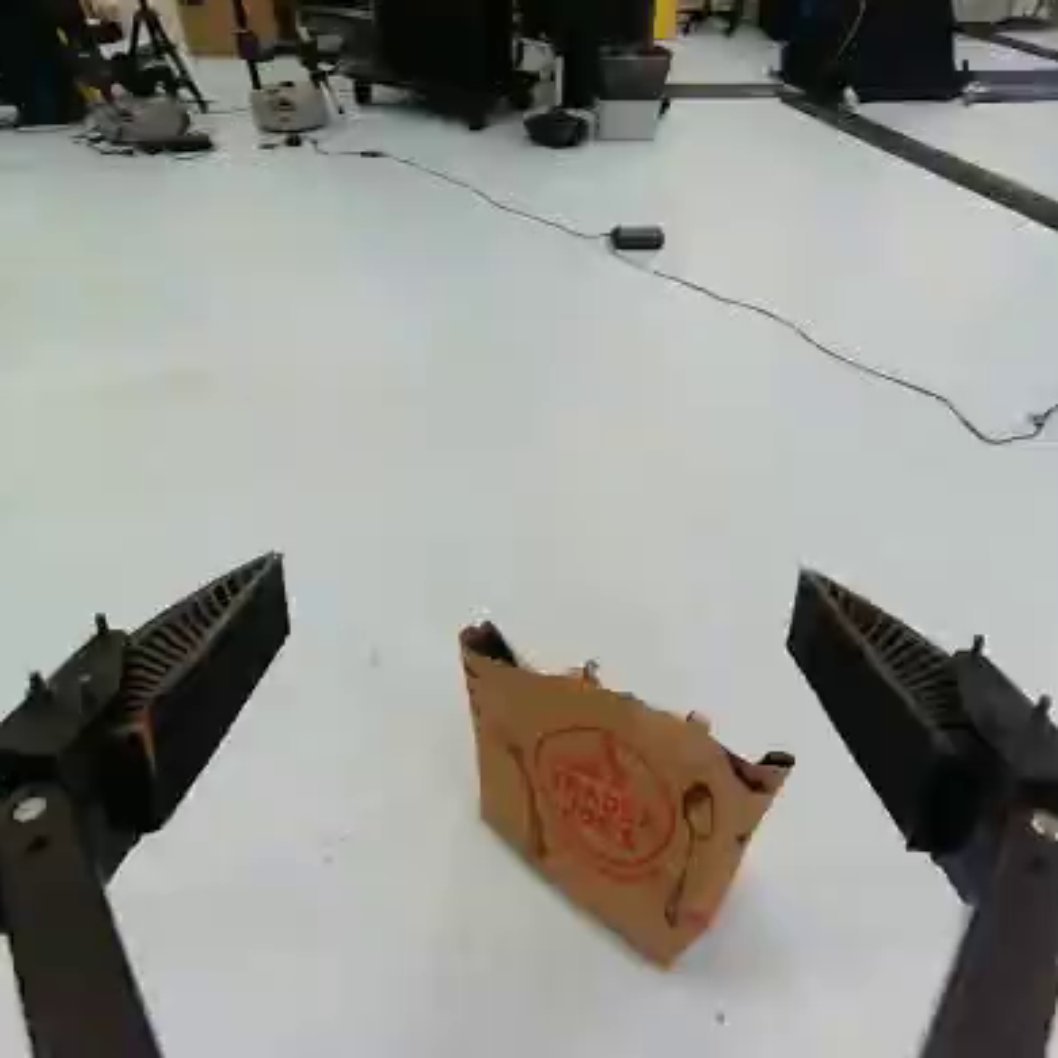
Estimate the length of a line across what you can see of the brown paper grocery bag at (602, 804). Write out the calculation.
Actual span ≈ 32.8 cm
Opposite edges: (476, 745), (739, 868)
Span in the image = √((739 − 476)² + (868 − 745)²) = 290 px
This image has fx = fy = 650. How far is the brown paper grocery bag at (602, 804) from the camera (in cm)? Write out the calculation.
Depth = focal length × actual span / span in the image = 650 × 32.8 / 290 = 73.5 cm
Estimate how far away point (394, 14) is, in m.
3.025
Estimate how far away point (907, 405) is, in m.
1.604
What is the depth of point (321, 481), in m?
1.352
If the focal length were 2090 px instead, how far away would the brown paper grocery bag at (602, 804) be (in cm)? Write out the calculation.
Depth = focal length × actual span / span in the image = 2090 × 32.8 / 290 = 236.4 cm
